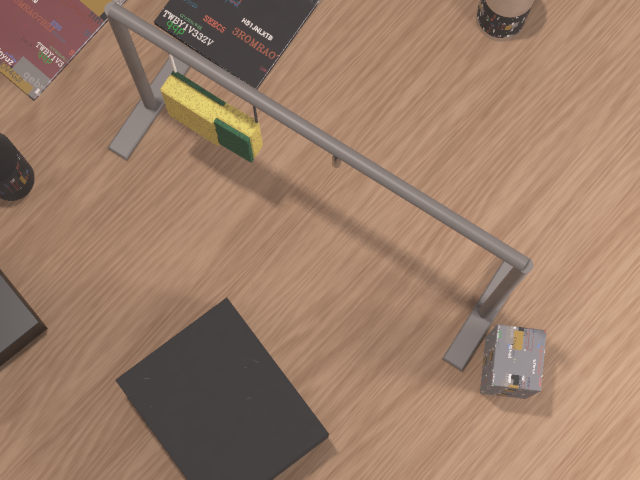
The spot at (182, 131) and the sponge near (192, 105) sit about 0.29 m from each other.
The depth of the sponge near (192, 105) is 1.71 m.
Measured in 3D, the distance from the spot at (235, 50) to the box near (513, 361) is 0.56 m.
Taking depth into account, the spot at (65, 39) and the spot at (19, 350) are 0.42 m apart.
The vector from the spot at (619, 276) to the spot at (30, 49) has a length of 0.83 m.
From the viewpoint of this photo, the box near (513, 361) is 1.81 m away.
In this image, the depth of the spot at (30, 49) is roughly 2.00 m.
